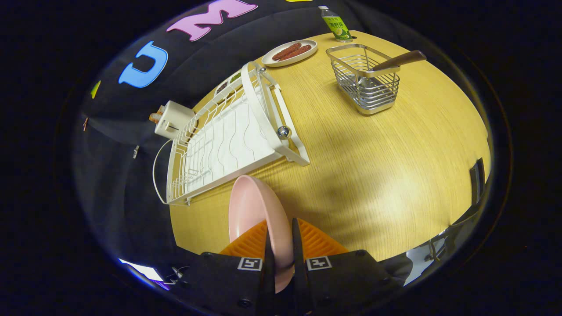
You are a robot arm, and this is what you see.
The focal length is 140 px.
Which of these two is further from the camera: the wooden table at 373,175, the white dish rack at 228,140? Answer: the white dish rack
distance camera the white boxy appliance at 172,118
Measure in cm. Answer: 38.0 cm
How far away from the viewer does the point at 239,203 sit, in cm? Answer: 23.5 cm
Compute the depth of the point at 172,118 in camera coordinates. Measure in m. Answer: 0.382 m
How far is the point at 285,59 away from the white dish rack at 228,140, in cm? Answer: 30.4 cm
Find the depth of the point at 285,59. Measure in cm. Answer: 30.1 cm
